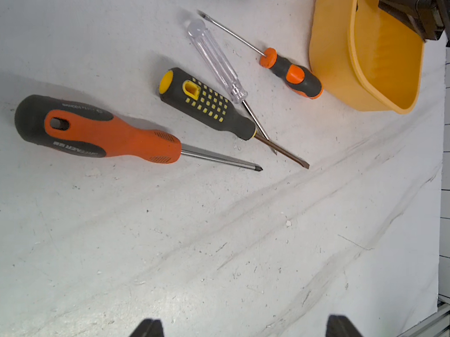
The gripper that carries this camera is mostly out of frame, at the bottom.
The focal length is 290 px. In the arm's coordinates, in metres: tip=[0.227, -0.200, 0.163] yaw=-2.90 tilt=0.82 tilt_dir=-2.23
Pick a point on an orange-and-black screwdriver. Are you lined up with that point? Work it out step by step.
Orange-and-black screwdriver: pixel (67, 126)
Where the gripper would land, going straight down: (103, 239)
Error right in the image ≈ -0.027 m
Error up in the image ≈ 0.070 m
Image right, in the arm's axes = (cos(yaw), sin(yaw)) = (cos(-2.90), sin(-2.90)) = (-0.971, -0.239)
Image up, in the arm's axes = (-sin(yaw), cos(yaw)) = (0.239, -0.971)
Move = error right × image right + error up × image up = -0.027 × (-0.971, -0.239) + 0.070 × (0.239, -0.971) = (0.043, -0.062) m
New position = tip + move = (0.227, -0.200) + (0.043, -0.062) = (0.270, -0.262) m
Distance to move = √(0.043² + (-0.062)²) = 0.075 m
Lined up (within 0.02 m)? 0.075 ≥ 0.02, so no
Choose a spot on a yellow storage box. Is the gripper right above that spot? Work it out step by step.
Yellow storage box: pixel (366, 51)
Where the gripper would land, going straight down: (103, 239)
Error right in the image ≈ 0.340 m
Error up in the image ≈ 0.193 m
Image right, in the arm's axes = (cos(yaw), sin(yaw)) = (cos(-2.90), sin(-2.90)) = (-0.971, -0.239)
Image up, in the arm's axes = (-sin(yaw), cos(yaw)) = (0.239, -0.971)
Move = error right × image right + error up × image up = 0.340 × (-0.971, -0.239) + 0.193 × (0.239, -0.971) = (-0.284, -0.269) m
New position = tip + move = (0.227, -0.200) + (-0.284, -0.269) = (-0.057, -0.469) m
Distance to move = √((-0.284)² + (-0.269)²) = 0.391 m
Lined up (within 0.02 m)? 0.391 ≥ 0.02, so no
